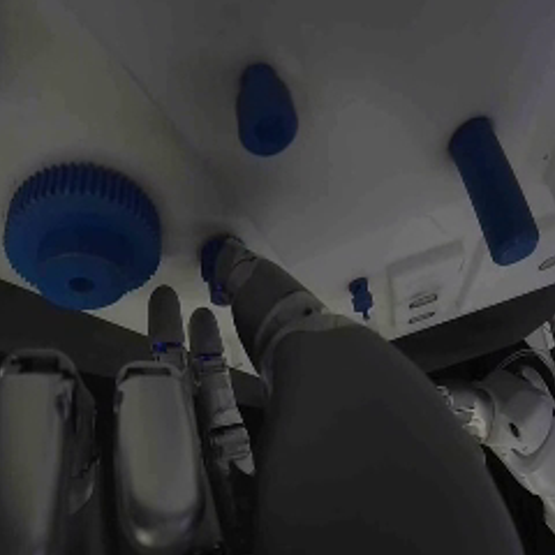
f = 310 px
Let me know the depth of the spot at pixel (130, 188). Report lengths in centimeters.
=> Its depth is about 10.2 centimeters.
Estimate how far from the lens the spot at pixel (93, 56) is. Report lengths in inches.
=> I'd say 2.7 inches.
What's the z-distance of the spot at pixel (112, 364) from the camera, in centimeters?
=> Approximately 24.1 centimeters.
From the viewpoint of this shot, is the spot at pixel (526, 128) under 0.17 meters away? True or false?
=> True
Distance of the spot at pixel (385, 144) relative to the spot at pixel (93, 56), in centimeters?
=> Straight line: 8.7 centimeters.
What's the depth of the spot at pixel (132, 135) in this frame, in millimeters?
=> I'd estimate 91 millimeters.
